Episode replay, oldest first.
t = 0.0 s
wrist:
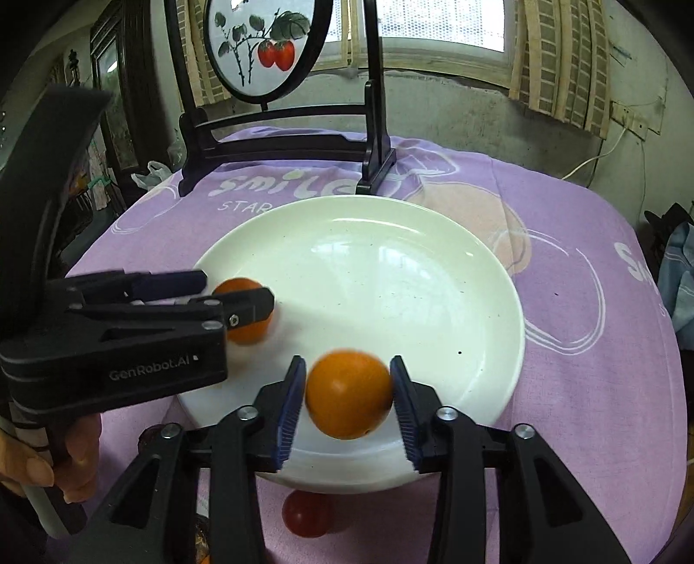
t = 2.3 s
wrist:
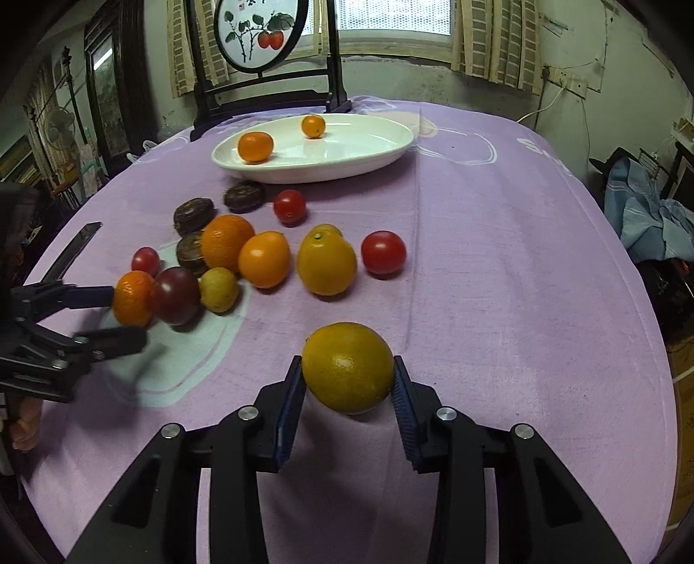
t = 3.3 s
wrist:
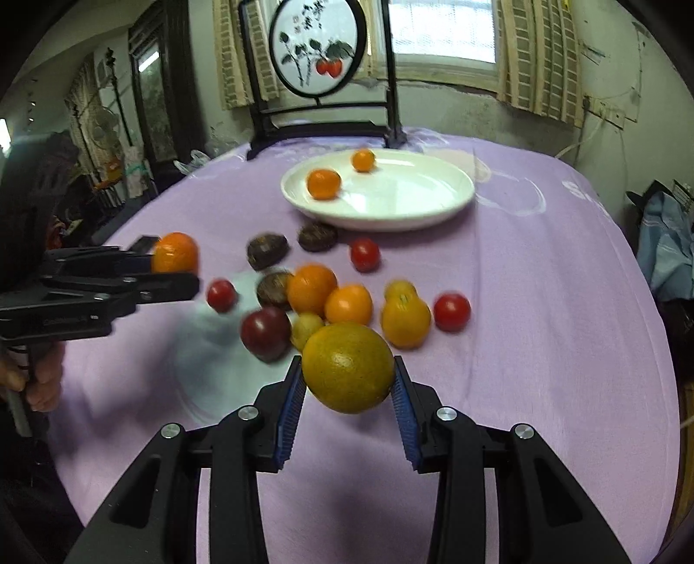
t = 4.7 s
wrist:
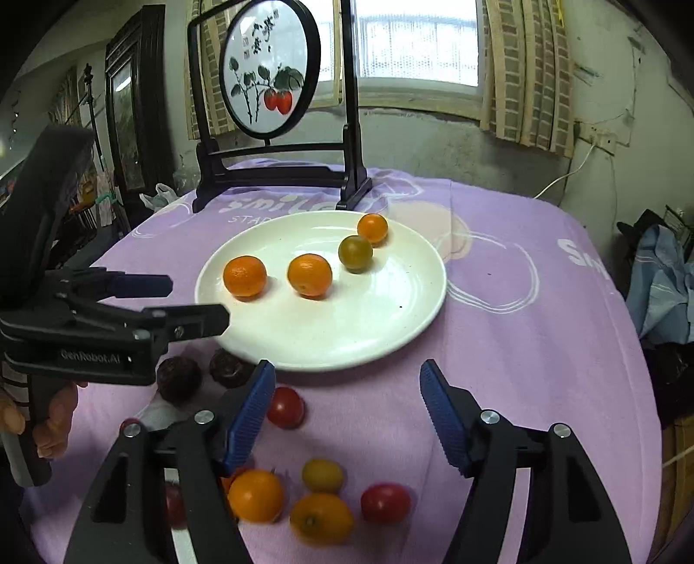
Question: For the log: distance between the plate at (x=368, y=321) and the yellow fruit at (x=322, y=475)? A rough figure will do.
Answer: Roughly 14cm

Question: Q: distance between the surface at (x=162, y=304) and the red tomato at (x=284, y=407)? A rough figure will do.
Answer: Roughly 23cm

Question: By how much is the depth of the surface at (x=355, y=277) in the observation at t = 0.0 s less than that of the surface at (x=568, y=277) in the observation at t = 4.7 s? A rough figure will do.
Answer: 4cm

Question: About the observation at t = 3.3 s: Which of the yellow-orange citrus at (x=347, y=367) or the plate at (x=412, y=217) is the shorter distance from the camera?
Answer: The yellow-orange citrus

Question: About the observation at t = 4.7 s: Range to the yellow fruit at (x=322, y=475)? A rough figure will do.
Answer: Roughly 14cm

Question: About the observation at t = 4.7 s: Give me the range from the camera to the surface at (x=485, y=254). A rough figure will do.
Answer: Roughly 31cm

